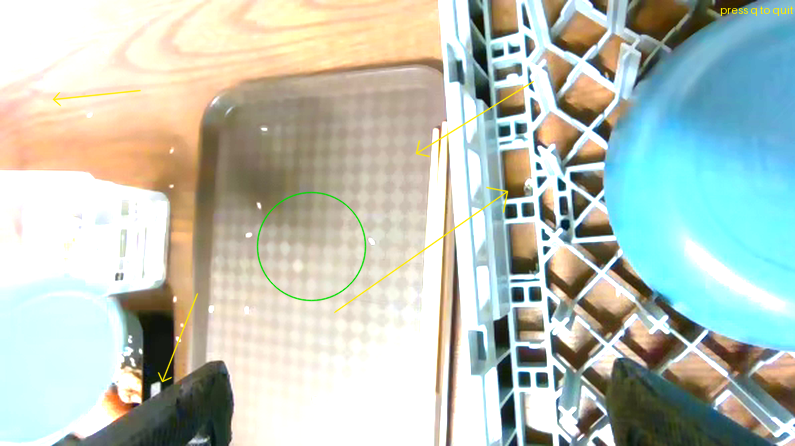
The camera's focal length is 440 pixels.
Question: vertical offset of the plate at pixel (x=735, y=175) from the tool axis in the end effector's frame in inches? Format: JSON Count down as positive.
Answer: {"down_in": -0.4}

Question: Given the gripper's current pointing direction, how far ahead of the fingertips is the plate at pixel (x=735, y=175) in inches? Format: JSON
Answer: {"result_in": 5.3}

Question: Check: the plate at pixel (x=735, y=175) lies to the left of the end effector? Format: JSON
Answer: {"result": false}

